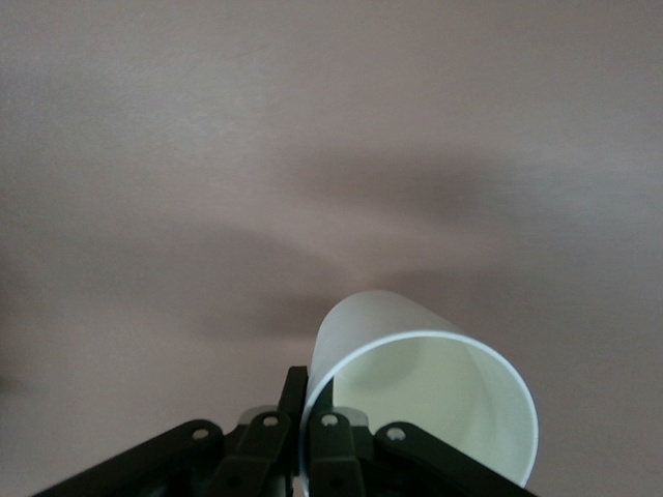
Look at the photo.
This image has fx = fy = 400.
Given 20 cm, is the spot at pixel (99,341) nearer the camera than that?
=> no
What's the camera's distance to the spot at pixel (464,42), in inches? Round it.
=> About 9 in.
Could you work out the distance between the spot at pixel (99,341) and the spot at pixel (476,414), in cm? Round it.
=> I get 24 cm.
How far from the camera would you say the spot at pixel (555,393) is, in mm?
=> The camera is 279 mm from the spot at pixel (555,393).
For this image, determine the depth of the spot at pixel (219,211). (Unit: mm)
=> It's roughly 245 mm from the lens.
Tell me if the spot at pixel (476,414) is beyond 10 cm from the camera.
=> yes
